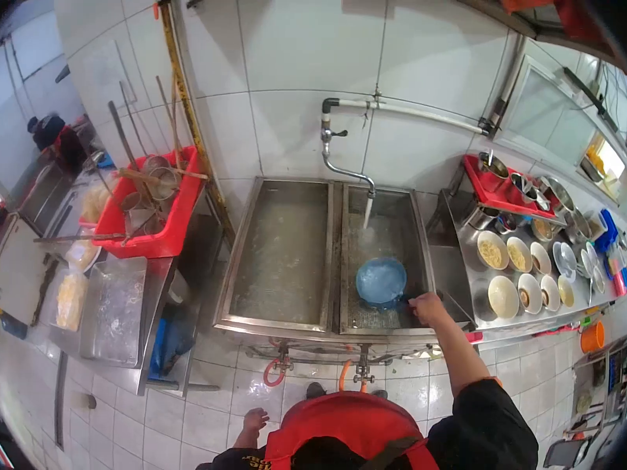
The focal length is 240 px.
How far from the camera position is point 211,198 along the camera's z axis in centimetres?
98.5

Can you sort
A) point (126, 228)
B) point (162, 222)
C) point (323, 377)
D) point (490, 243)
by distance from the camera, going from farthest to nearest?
point (323, 377), point (490, 243), point (126, 228), point (162, 222)

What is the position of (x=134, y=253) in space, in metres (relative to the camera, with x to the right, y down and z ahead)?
(-0.537, 0.050, 0.579)

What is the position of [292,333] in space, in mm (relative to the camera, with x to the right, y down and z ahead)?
(-55, 262, 603)

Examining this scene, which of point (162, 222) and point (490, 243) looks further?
point (490, 243)

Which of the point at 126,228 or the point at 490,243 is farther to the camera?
the point at 490,243

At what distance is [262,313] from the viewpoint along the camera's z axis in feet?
2.16

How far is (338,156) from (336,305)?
0.53 metres

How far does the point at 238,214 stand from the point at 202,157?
395 mm

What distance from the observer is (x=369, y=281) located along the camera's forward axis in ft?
2.44

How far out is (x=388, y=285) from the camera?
28.78 inches

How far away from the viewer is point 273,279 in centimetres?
72.4

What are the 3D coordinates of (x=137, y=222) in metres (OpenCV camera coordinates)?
(-0.559, -0.045, 0.622)

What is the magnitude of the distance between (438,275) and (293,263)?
23.89 inches

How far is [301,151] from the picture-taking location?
0.85m

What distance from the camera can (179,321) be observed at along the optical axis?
87.6 cm

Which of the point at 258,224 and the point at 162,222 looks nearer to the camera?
the point at 162,222

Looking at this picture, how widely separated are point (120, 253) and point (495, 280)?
3.954 feet

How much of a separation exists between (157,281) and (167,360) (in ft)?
1.29

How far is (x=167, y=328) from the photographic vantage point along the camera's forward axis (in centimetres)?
82.8

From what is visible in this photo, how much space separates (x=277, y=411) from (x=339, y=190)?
1198 mm

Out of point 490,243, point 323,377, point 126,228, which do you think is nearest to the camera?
point 126,228

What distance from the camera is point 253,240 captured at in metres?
0.79
